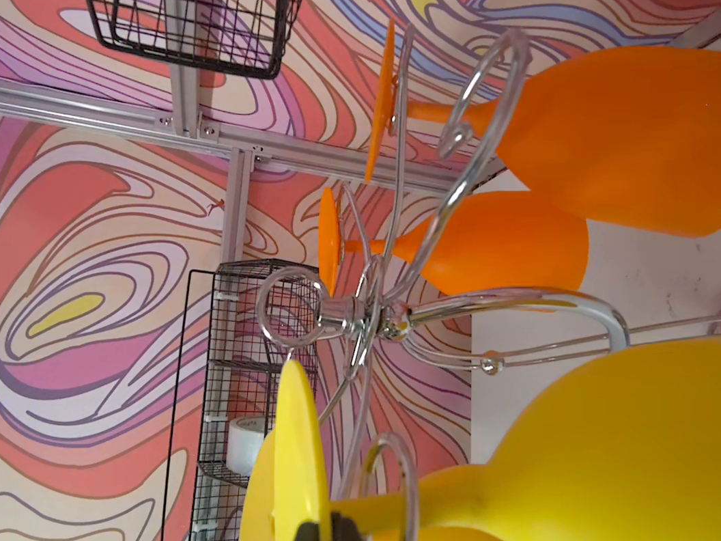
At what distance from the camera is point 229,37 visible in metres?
0.512

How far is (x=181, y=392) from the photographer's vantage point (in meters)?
0.616

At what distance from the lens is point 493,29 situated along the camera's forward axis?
0.489m

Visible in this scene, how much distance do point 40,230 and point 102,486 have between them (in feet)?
1.090

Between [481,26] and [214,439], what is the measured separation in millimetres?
557

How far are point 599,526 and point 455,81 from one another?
530 mm

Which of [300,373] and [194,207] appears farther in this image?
[194,207]

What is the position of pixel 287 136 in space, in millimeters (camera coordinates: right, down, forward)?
(-117, -191, 703)

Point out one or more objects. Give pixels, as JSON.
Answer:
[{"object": "yellow wine glass", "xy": [719, 497]}]

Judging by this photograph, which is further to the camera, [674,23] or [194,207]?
[194,207]

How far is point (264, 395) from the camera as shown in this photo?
0.633 metres

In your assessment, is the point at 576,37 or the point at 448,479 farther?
the point at 576,37

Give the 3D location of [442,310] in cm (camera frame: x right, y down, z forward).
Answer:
(3.6, 1.8, 21.4)

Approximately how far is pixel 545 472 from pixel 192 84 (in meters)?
0.541

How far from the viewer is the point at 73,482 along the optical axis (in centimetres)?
55.6

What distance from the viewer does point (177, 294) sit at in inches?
25.12

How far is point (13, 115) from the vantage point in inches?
23.64

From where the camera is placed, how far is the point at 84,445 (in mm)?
567
